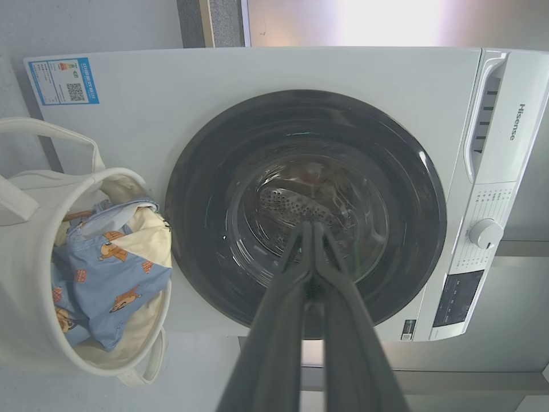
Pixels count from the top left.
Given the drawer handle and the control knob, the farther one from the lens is the control knob.
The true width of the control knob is 54 mm.
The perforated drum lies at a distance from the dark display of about 406 mm.
